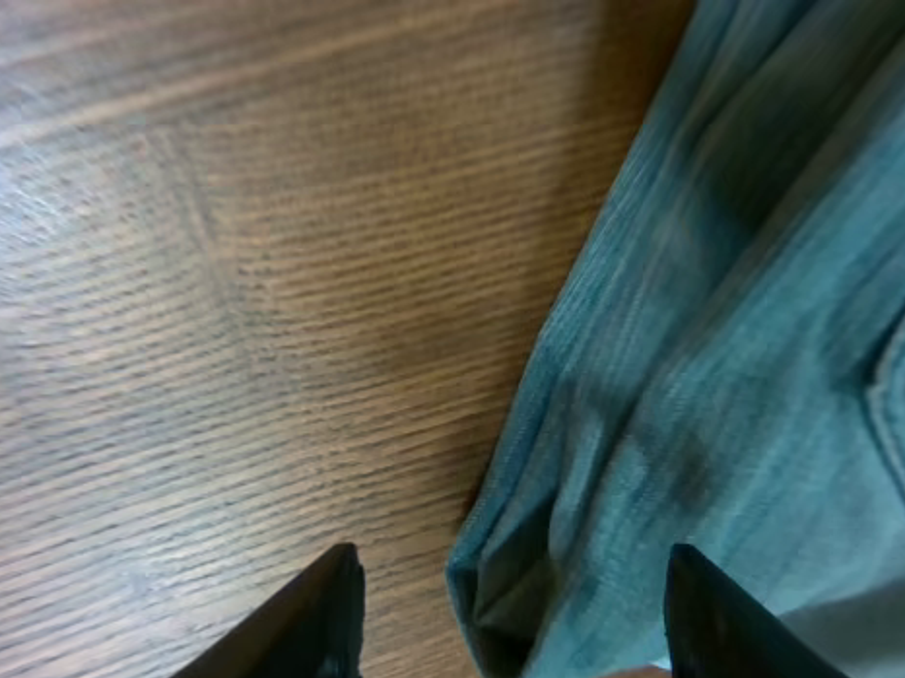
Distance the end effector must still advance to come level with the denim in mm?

43

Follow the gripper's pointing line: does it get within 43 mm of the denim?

No.

